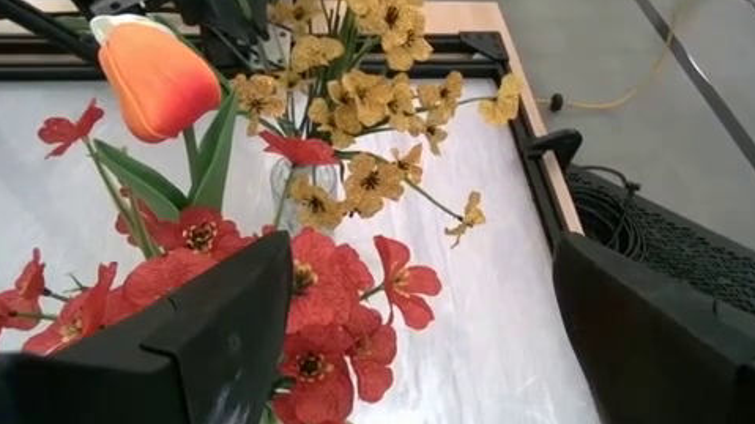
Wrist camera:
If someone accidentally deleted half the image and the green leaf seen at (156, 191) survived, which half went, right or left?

right

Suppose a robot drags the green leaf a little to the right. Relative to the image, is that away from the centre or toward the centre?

toward the centre

